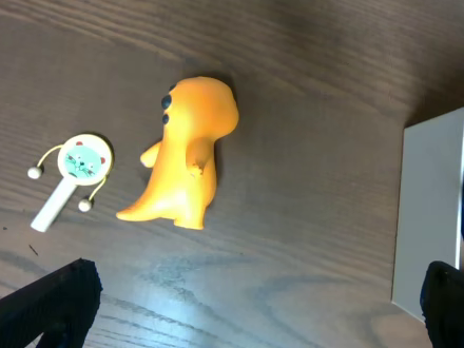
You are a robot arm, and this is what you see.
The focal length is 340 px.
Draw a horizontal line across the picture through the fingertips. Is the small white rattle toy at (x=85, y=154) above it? yes
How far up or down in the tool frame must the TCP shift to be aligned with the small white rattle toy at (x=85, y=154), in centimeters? down 7.2 cm
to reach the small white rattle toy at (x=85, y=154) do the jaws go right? no
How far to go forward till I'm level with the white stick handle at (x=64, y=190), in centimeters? approximately 21.0 cm
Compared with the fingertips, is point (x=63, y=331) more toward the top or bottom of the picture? bottom
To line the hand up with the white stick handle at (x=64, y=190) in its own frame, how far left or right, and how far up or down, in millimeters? left 185 mm; down 100 mm
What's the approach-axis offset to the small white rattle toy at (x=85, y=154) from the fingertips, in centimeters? approximately 23.1 cm
